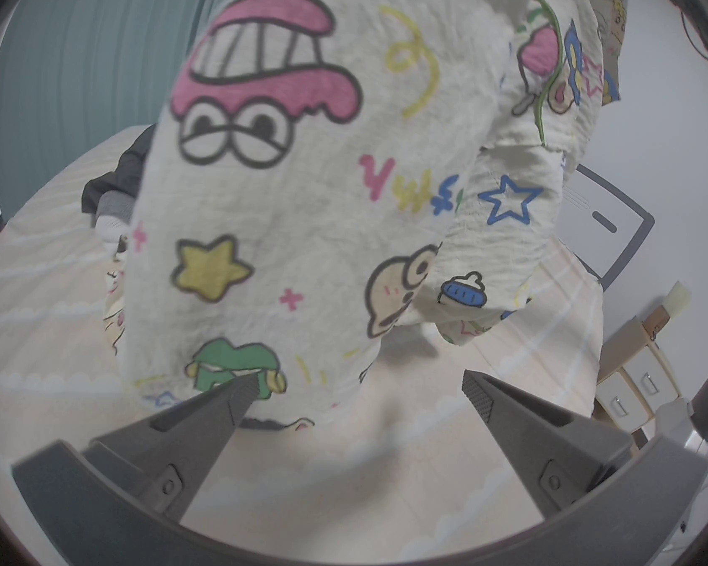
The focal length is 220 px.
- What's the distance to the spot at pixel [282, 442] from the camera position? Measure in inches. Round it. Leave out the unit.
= 5
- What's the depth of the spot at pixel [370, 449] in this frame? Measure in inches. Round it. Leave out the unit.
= 5
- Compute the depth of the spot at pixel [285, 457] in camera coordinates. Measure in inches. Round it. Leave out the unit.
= 4
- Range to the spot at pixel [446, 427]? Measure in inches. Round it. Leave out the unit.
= 6
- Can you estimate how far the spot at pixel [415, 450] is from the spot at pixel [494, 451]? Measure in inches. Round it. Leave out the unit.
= 3
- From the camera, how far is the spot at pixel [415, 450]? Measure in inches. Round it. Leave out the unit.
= 5
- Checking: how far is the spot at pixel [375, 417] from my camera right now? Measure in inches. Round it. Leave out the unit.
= 6
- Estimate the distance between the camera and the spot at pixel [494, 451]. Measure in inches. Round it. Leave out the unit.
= 5
